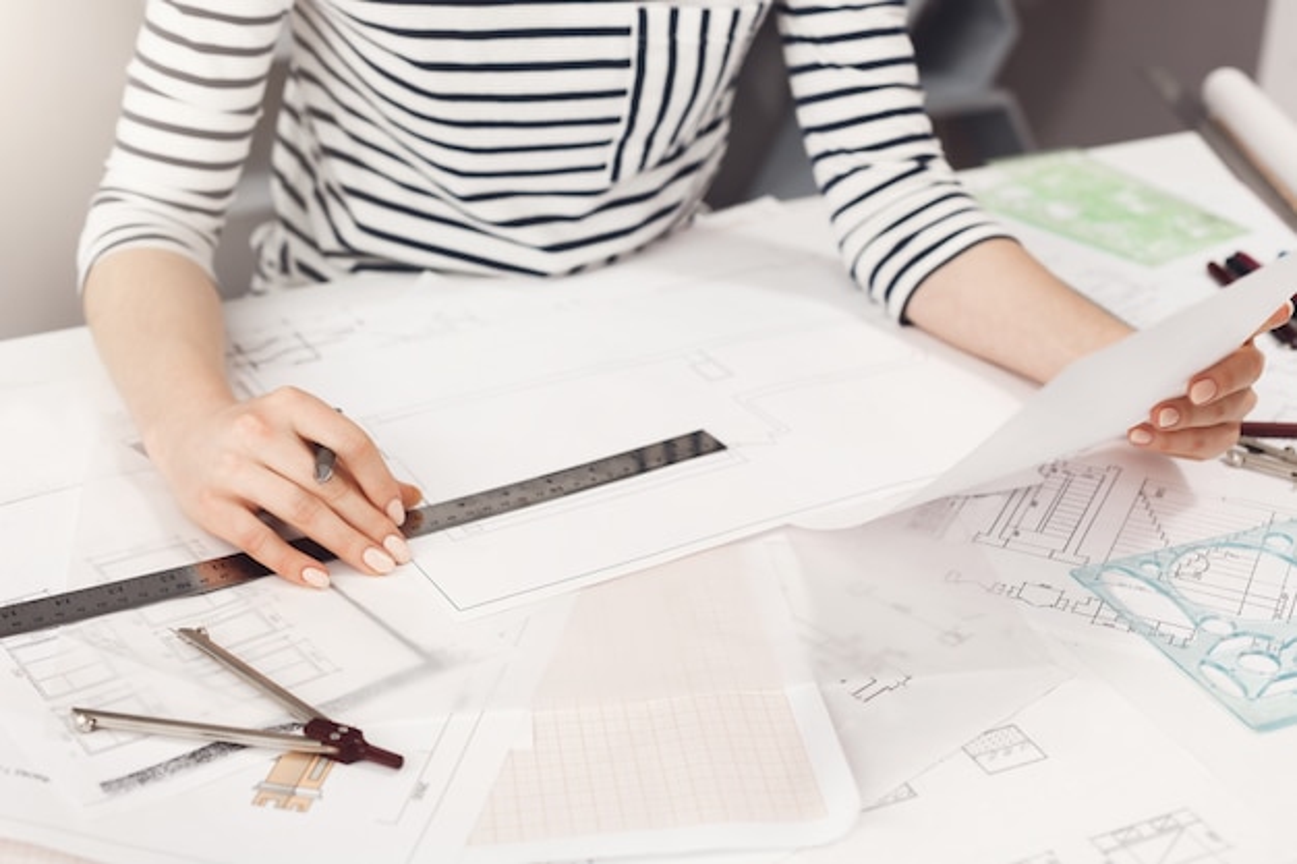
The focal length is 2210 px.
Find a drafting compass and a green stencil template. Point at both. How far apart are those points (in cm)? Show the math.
Drafting compass: pixel (276, 740), depth: about 100.2 cm
Green stencil template: pixel (1103, 208), depth: about 156.3 cm
Offset across the image: about 57.4 cm
Depth offset = 156.3 - 100.2 = 56.1 cm
Total distance = sqrt(offset across the image^2 + depth offset^2) = sqrt(57.4^2 + 56.1^2) = 80.3 cm
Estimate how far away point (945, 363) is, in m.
1.351
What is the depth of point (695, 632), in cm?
108.2
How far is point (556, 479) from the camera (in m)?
1.204
